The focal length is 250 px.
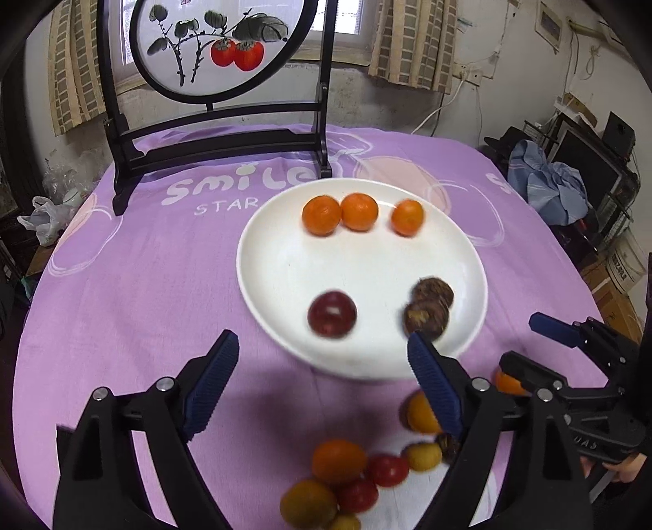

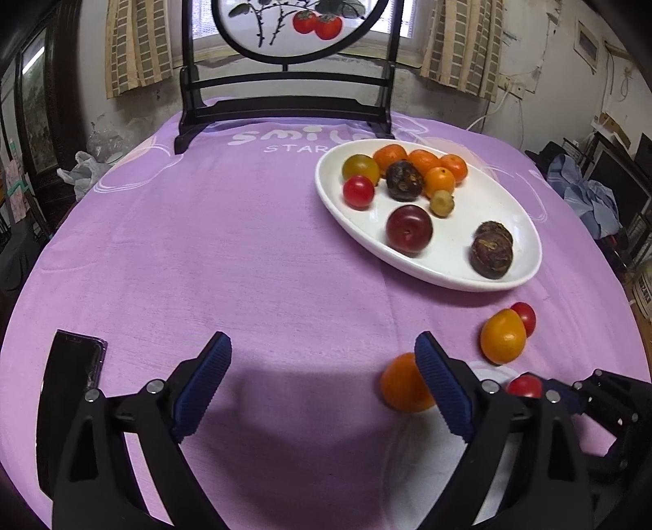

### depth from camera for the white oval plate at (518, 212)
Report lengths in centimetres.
23.4cm.

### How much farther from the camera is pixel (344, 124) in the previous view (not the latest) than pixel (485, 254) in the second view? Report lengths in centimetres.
76.3cm.

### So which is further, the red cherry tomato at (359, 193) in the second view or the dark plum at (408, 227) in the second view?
The red cherry tomato.

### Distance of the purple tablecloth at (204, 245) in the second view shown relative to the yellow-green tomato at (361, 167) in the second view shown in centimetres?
16.5cm.

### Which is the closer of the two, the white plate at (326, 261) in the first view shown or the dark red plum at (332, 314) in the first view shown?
The dark red plum.

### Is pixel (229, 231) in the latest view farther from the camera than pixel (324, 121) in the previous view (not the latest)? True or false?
False.

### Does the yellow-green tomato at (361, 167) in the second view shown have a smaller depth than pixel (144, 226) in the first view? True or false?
True.

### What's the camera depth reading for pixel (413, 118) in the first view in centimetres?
92.6cm.

